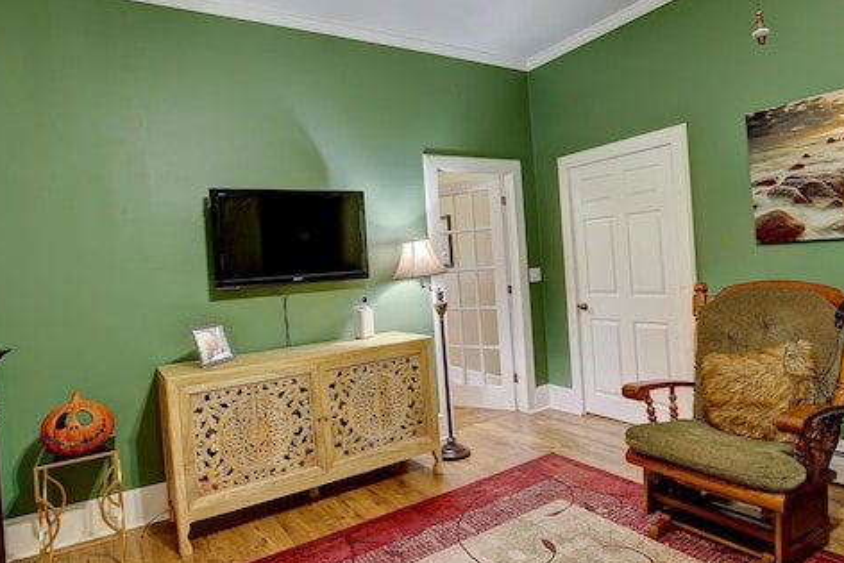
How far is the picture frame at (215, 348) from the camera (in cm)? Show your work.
Opposite edges: (207, 326), (218, 363)
Actual span: about 20.5 cm
Span in the image = sqrt((218 - 207)^2 + (363 - 326)^2) = 39 px
Focal length: about 540 px
Depth = focal length * actual span / span in the image = 540 * 20.5 / 39 = 283.8 cm
